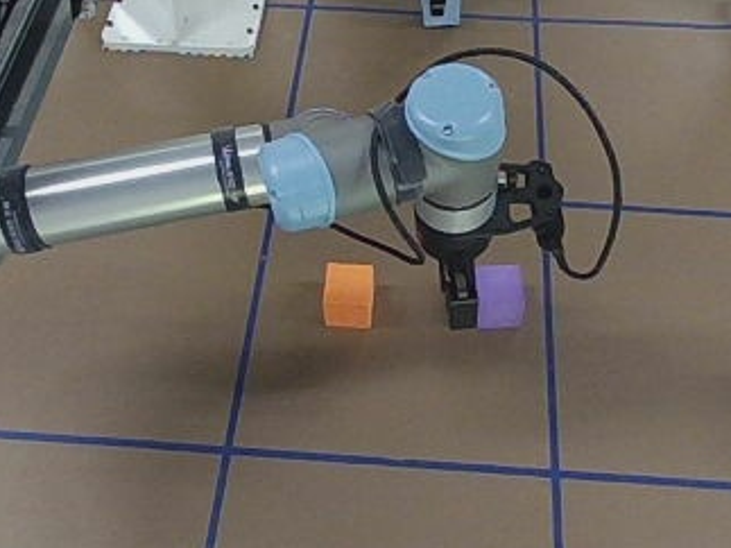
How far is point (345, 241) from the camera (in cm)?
119.1
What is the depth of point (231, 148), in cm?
74.6
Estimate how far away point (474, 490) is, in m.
0.990
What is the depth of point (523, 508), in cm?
97.9
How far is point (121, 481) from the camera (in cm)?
99.6
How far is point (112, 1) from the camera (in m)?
1.458
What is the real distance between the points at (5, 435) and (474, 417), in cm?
57.7
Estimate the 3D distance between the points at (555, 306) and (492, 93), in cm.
56.7
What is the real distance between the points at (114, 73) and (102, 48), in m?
0.060
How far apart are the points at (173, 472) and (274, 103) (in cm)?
60.1
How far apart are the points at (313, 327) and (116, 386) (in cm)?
26.0
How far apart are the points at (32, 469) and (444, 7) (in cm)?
92.8
